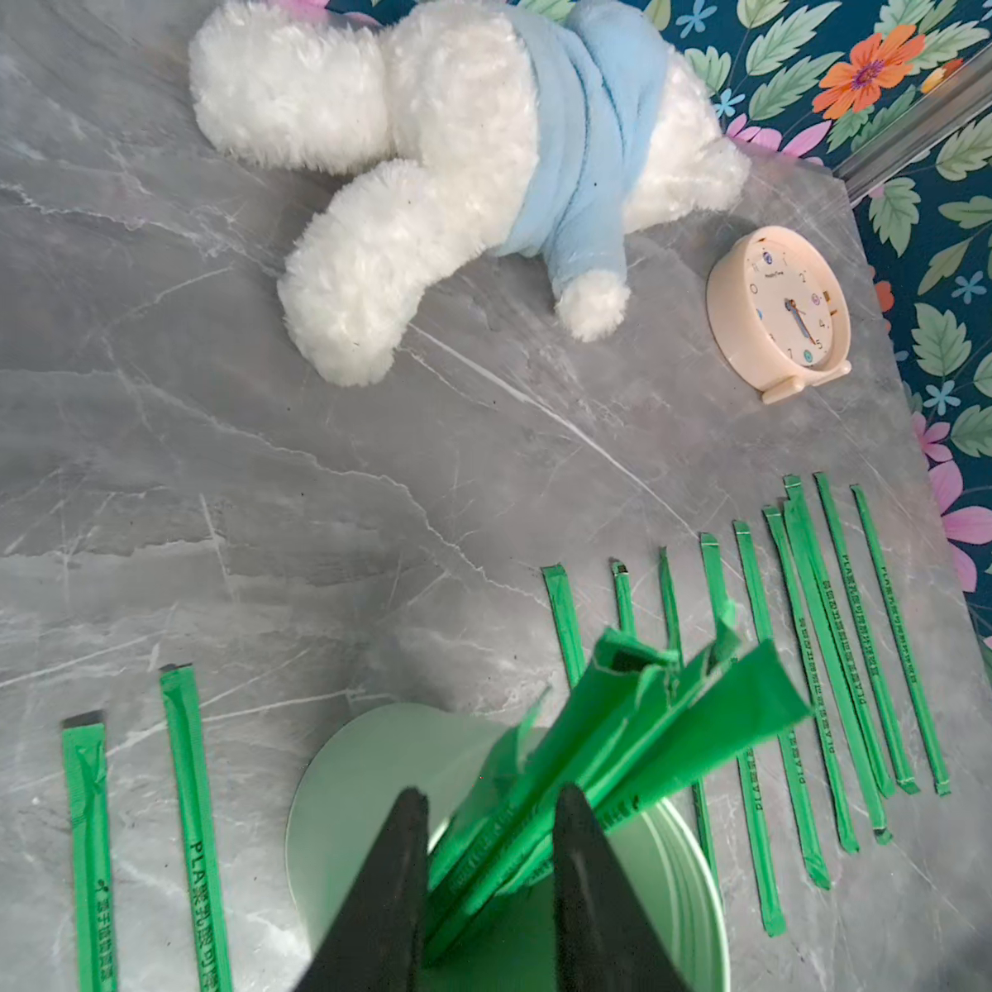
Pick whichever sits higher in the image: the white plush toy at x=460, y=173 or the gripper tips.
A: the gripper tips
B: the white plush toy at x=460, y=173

B

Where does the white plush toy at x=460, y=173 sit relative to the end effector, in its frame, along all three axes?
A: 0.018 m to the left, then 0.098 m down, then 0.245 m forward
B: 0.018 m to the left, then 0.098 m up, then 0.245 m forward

B

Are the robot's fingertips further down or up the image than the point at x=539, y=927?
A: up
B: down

A

